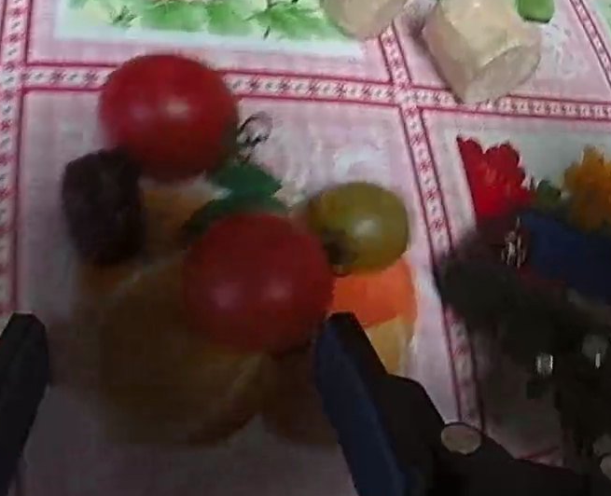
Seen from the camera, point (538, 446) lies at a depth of 16 centimeters.
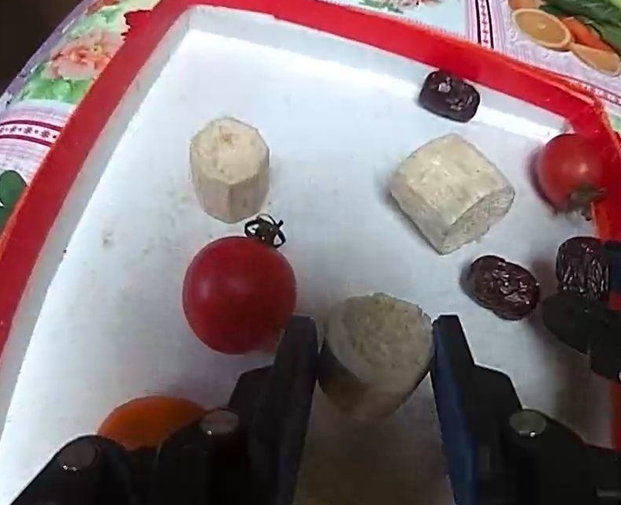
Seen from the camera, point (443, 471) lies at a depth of 13 centimeters.
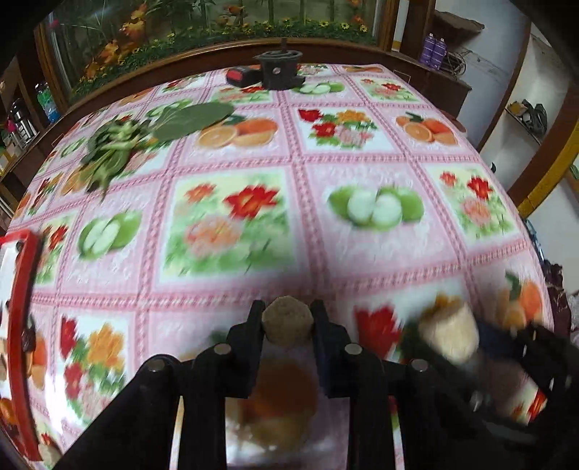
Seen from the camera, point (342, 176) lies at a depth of 18 centimeters.
